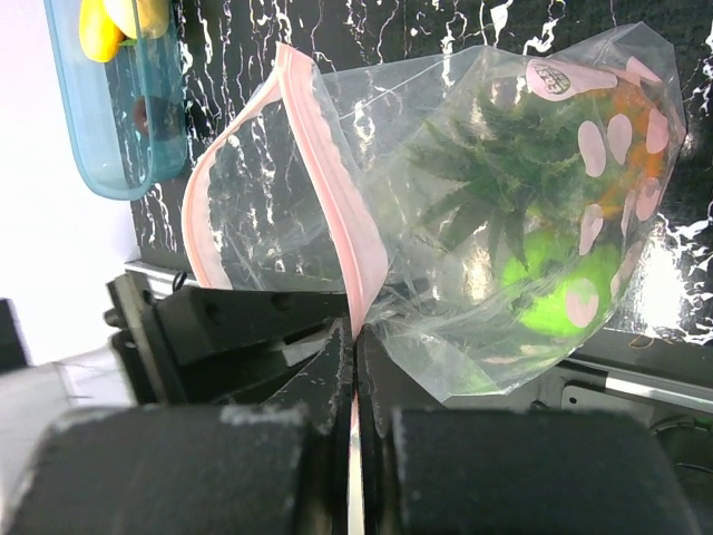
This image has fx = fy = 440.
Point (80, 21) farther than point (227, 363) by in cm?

Looks like 54.3 cm.

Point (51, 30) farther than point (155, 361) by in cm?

Looks like 53.4 cm.

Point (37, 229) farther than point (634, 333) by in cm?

Looks like 38.7 cm.

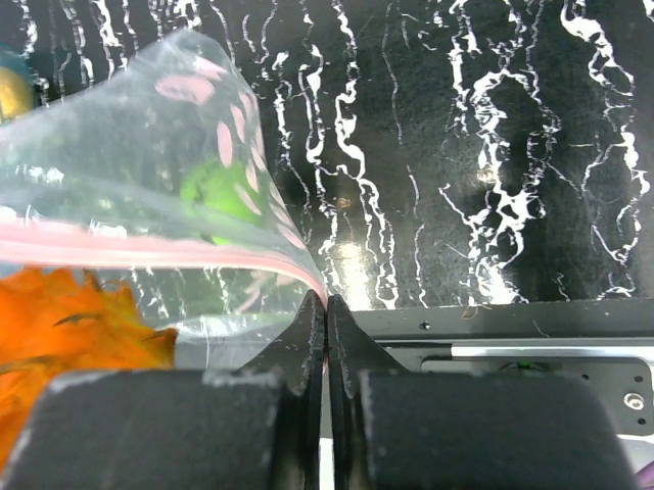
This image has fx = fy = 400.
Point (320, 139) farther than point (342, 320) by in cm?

Looks like 31.8 cm.

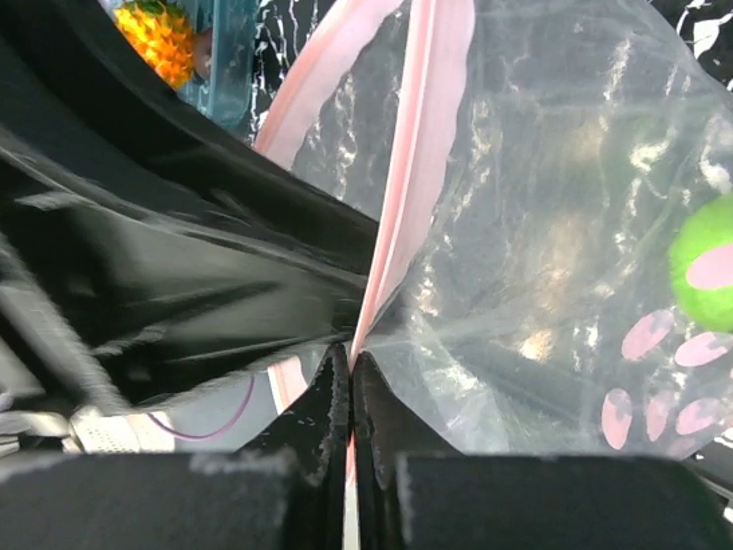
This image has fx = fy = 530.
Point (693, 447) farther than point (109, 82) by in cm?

Looks like 24.7 cm.

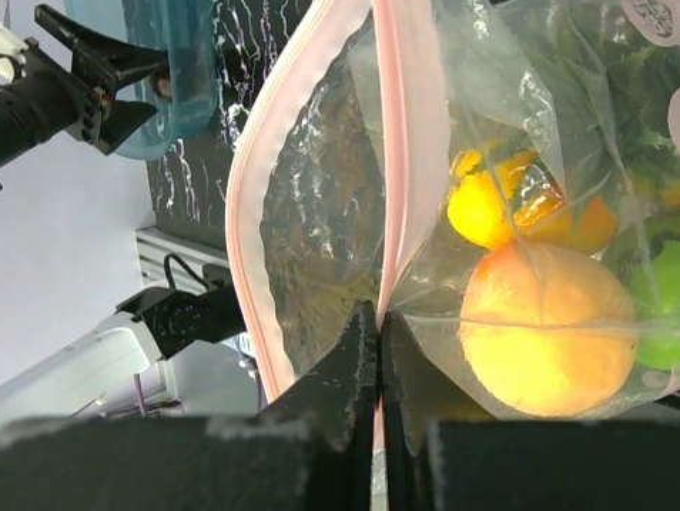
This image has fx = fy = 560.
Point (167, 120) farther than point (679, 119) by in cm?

Looks like 51.7 cm.

